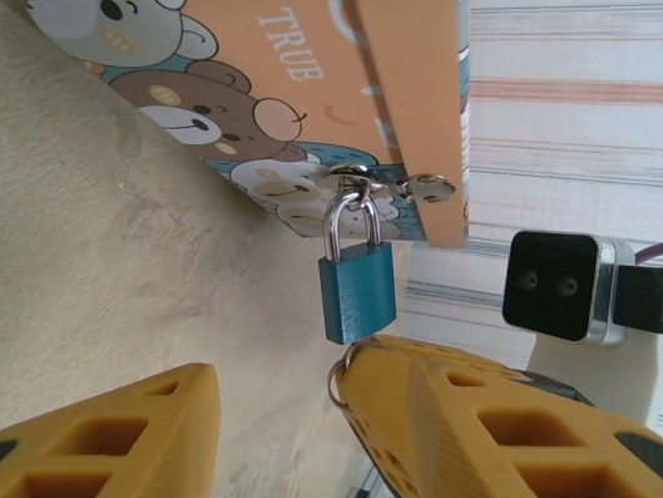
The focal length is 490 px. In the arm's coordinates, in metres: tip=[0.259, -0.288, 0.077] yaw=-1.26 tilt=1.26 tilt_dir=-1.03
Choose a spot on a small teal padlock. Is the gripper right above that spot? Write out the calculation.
Small teal padlock: at (357, 294)
Going straight down, the gripper lands at: (52, 334)
Gap right in the picture ≈ 0.050 m
Gap up in the picture ≈ -0.001 m
Picture right, in the arm's axes = (cos(yaw), sin(yaw)) = (cos(-1.26), sin(-1.26)) = (0.306, -0.952)
Picture up, in the arm's axes = (-sin(yaw), cos(yaw)) = (0.952, 0.306)
Move = gap right · picture right + gap up · picture up = 0.050 · (0.306, -0.952) + (-0.001) · (0.952, 0.306) = (0.014, -0.048) m
New position = tip + move = (0.259, -0.288) + (0.014, -0.048) = (0.273, -0.336) m
Length of the move = √(0.014² + (-0.048)²) = 0.050 m
Lined up (within 0.02 m)? 0.050 ≥ 0.02, so no
